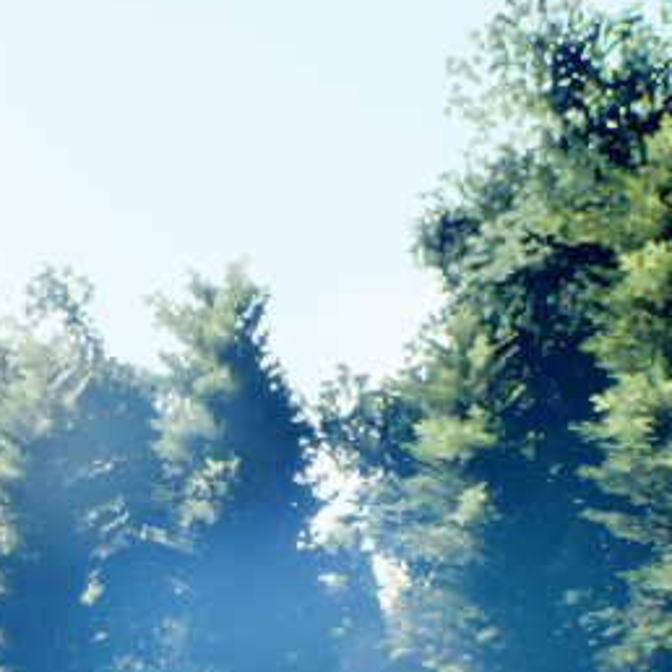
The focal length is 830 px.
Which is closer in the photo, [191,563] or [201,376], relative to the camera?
[191,563]

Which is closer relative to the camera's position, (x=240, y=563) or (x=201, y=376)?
(x=240, y=563)

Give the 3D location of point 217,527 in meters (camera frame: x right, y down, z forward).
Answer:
(-2.35, 3.82, 15.97)

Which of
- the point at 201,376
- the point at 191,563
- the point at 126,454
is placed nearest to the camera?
the point at 191,563

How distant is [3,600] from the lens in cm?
1552

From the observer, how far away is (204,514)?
1630 centimetres

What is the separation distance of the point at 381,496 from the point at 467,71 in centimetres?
1718

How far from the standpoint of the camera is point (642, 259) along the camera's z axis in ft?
66.0

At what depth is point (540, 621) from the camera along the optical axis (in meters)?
16.2

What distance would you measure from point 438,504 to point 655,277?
6776 mm

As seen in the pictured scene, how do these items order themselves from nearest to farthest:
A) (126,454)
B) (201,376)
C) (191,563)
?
(191,563) → (201,376) → (126,454)

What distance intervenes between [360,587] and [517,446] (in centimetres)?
4904

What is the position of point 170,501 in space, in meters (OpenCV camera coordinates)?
(-3.31, 3.33, 16.05)

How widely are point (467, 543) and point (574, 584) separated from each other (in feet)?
6.93

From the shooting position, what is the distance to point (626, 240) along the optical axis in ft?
71.5

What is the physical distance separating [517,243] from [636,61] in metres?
6.75

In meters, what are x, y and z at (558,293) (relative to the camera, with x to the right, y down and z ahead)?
(6.50, -0.96, 27.65)

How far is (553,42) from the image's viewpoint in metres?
29.8

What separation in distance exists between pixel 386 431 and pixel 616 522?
34.8 ft

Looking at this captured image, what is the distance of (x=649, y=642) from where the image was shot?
713 inches

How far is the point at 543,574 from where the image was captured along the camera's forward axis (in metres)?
17.6

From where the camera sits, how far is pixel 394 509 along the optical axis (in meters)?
35.8

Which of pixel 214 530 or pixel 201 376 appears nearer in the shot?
pixel 214 530
